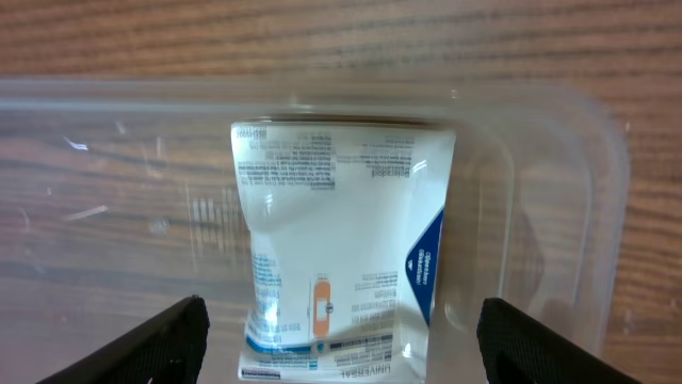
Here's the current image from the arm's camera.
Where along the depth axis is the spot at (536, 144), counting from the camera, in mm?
162 mm
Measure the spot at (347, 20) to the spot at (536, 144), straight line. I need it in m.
0.105 m
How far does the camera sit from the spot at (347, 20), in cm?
15.6 cm
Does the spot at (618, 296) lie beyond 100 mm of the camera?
yep
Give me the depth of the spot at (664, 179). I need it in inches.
6.3 in
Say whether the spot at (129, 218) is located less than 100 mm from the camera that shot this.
nope
